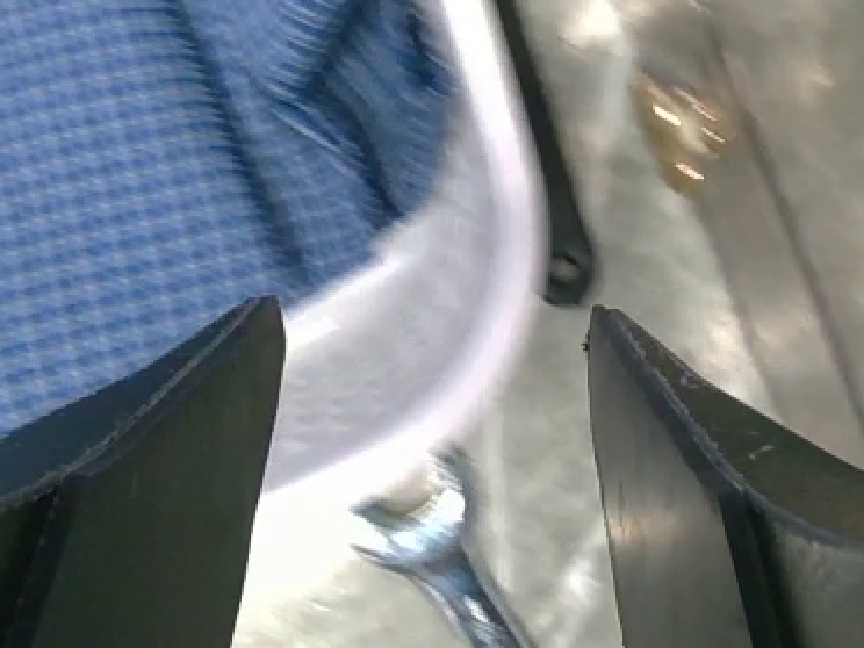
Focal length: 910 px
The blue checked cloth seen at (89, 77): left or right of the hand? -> left
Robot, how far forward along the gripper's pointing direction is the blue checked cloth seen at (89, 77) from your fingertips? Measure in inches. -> 4.2
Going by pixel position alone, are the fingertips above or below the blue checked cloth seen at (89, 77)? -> below
